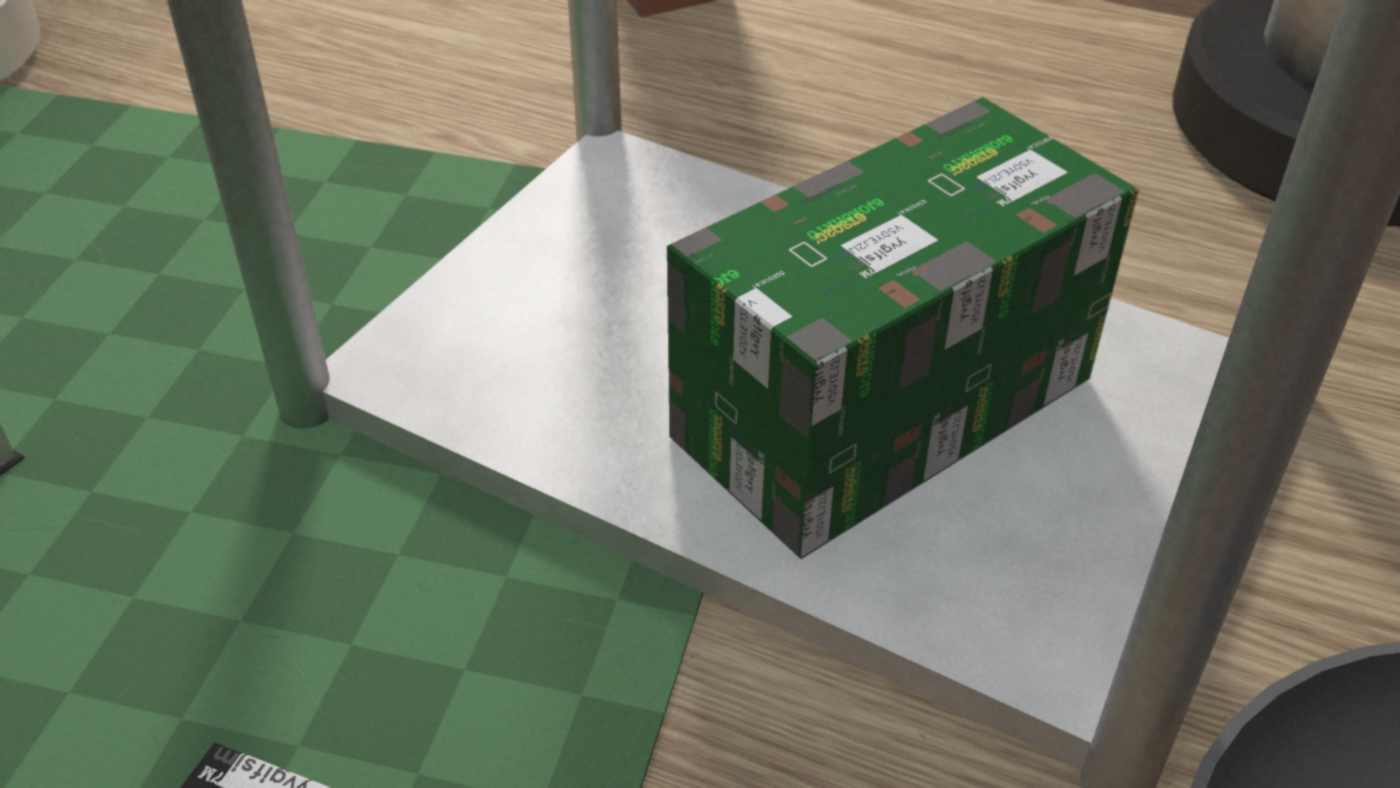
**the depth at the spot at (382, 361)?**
I'd say 467 mm.

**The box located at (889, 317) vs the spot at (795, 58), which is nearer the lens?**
The closer one is the box located at (889, 317).

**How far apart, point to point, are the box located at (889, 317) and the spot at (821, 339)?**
Best guess: 20 mm.

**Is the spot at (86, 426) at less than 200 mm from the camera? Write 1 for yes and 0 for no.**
0

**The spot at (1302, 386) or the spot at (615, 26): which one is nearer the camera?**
The spot at (1302, 386) sits closer.

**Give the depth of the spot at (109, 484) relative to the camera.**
Approximately 444 mm.

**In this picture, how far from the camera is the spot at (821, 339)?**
363 mm.

